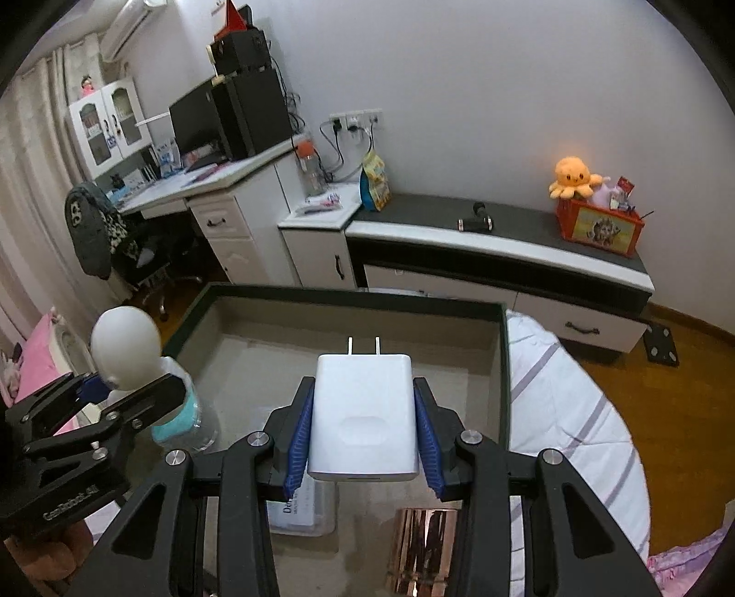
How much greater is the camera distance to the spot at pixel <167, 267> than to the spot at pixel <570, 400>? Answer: By about 130.5 centimeters.
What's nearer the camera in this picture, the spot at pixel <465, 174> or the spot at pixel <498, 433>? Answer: Closer: the spot at pixel <498, 433>
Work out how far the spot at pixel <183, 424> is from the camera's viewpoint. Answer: Approximately 17.6 centimeters.
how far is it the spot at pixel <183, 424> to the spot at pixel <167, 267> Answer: They're about 174.4 centimeters apart.
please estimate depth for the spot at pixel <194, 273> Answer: About 173.3 centimeters from the camera.
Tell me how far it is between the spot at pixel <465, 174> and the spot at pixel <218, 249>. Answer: ~108.6 centimeters
